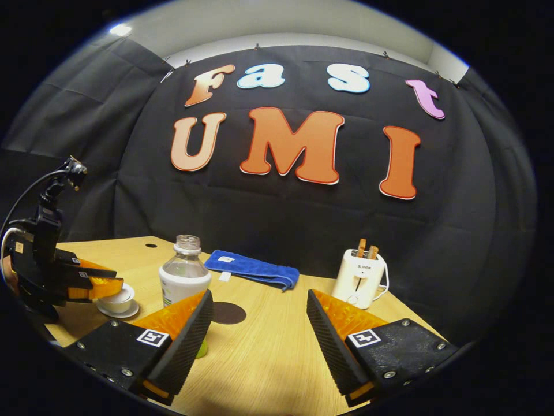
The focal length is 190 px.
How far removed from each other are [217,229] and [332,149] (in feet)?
1.69

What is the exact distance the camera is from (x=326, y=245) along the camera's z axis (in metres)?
0.57

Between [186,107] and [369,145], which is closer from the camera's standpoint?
[369,145]

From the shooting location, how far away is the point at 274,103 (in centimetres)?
61.0

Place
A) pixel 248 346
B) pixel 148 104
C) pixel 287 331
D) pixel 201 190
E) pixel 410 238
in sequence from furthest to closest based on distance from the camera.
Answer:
pixel 148 104
pixel 201 190
pixel 410 238
pixel 287 331
pixel 248 346

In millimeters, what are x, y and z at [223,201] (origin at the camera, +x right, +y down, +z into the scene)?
(-193, -26, 651)

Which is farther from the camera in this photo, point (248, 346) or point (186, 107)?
point (186, 107)

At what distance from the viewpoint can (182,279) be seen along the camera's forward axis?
0.511ft

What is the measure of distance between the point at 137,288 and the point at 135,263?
15.5 cm

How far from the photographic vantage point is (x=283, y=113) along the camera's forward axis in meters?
0.60

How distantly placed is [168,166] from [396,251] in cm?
98.8

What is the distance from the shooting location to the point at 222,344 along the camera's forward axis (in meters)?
0.20

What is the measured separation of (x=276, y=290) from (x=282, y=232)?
218 millimetres

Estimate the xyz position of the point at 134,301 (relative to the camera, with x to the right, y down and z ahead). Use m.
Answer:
(-0.261, 0.199, 0.223)

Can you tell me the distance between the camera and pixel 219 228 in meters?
0.66

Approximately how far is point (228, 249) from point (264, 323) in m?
0.41

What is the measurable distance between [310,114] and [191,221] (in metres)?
0.65

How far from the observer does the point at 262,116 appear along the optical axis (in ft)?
2.01

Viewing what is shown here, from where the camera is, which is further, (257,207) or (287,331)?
(257,207)

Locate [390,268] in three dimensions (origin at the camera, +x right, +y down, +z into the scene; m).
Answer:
(0.394, 0.228, 0.511)

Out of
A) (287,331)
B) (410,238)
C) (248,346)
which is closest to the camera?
(248,346)

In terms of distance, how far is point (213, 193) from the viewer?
66.1 cm

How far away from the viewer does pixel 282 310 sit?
0.35m
